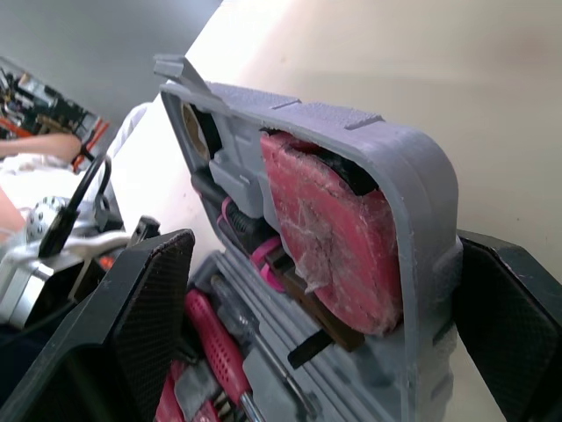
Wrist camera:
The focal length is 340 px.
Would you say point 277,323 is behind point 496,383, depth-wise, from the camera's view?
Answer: Yes
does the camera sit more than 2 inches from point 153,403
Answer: Yes
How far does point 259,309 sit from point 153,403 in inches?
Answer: 5.9 inches
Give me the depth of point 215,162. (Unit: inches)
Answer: 7.0 inches
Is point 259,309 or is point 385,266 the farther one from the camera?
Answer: Point 259,309
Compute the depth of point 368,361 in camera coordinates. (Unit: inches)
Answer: 5.9 inches
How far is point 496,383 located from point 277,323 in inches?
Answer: 5.5 inches
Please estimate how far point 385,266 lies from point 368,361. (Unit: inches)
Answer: 3.7 inches
